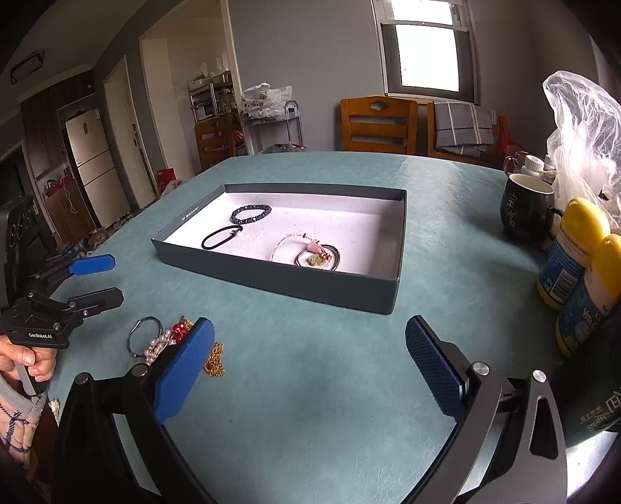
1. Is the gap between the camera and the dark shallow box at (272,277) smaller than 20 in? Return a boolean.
True
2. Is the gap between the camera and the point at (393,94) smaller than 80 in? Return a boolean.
True
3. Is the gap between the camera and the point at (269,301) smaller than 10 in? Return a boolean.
True
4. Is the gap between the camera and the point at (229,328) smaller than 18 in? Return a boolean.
True
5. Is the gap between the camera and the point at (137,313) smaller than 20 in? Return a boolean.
True
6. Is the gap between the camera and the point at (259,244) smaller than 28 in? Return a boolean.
True
